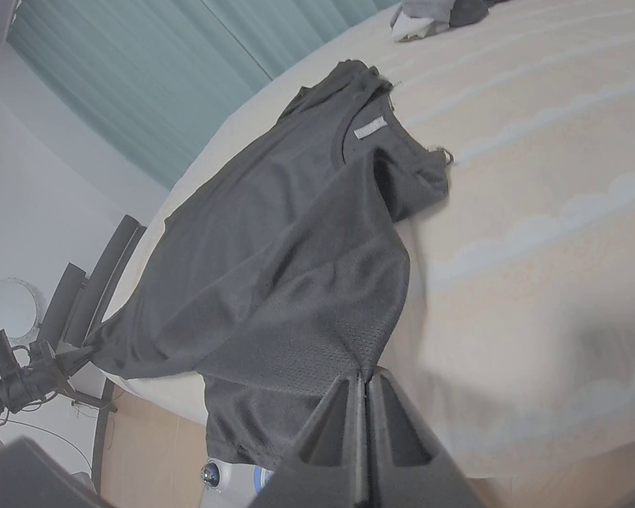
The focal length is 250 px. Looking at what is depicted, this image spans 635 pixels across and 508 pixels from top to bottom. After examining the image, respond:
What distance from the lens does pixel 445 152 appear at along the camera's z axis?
143 millimetres

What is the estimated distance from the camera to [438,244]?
11.8cm

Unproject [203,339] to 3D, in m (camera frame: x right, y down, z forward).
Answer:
(-0.108, 0.079, 0.219)

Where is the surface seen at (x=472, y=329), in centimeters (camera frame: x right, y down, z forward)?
(6.3, 3.3, 8.8)

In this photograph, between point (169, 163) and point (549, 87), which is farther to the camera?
point (169, 163)

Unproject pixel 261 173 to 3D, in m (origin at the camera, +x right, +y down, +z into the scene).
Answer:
(-0.076, -0.106, 0.318)

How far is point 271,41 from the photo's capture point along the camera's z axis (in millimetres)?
1205

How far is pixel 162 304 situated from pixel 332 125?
0.320 metres

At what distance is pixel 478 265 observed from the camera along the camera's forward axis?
98 millimetres

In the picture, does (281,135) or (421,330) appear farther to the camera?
(281,135)

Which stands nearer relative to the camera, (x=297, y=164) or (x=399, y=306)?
(x=399, y=306)

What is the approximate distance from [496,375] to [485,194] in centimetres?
9.2

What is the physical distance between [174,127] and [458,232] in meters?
2.345

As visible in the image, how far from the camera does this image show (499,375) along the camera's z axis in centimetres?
7.3

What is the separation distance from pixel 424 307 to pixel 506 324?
3.8 centimetres

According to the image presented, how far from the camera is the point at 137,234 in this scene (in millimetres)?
1992

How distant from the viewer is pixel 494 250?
0.314ft

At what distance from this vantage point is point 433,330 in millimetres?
100

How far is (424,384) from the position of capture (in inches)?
3.61

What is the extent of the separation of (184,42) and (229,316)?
193.2cm

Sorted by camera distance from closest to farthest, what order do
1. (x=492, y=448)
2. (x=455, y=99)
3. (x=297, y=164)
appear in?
1. (x=492, y=448)
2. (x=455, y=99)
3. (x=297, y=164)

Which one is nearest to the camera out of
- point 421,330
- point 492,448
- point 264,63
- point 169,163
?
point 492,448

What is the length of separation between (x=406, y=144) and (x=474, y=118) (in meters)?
0.056
